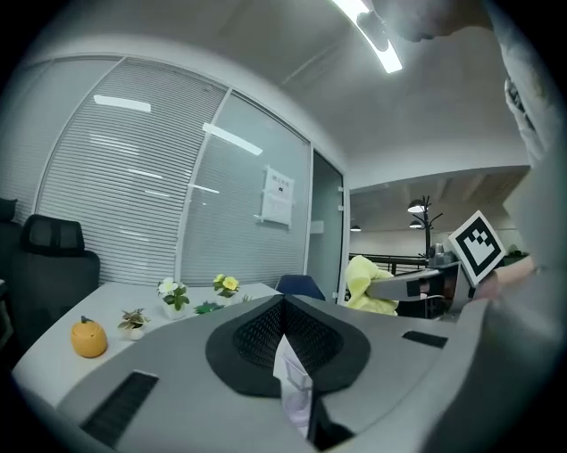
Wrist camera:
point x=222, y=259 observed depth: 2.8ft
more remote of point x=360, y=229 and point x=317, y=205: point x=360, y=229
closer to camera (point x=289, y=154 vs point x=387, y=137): point x=289, y=154
